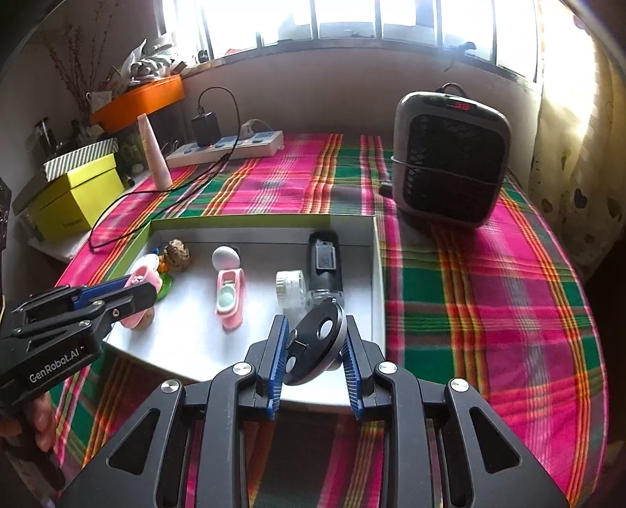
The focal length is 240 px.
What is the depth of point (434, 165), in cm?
18.7
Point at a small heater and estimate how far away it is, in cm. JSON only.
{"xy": [450, 142], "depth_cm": 16.5}
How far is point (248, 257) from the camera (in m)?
0.220
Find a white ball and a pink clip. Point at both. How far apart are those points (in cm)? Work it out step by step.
White ball: at (225, 258), depth ~ 19.4 cm
Pink clip: at (231, 283), depth ~ 17.8 cm
Gap across the image ~ 2.2 cm
Depth gap = 19.4 - 17.8 = 1.6 cm
Total distance = sqrt(gap across the image**2 + depth gap**2) = sqrt(2.2**2 + 1.6**2) = 2.7 cm
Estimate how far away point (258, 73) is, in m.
0.432
